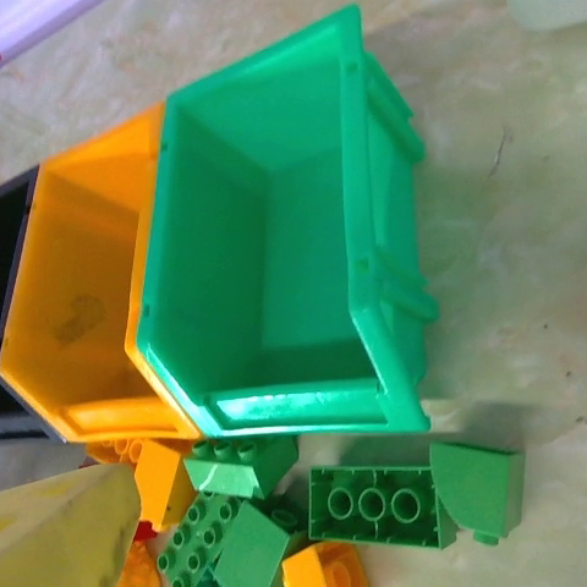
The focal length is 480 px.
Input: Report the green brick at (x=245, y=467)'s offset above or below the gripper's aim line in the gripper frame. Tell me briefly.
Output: It's 3.9 in down in the gripper's frame.
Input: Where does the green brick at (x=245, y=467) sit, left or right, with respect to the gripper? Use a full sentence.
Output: To center on the green brick at (x=245, y=467), the arm must translate left.
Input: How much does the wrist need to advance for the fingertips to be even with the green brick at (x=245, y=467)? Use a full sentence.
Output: For the fingertips to be even with the green brick at (x=245, y=467), the arm must advance 4.0 in.
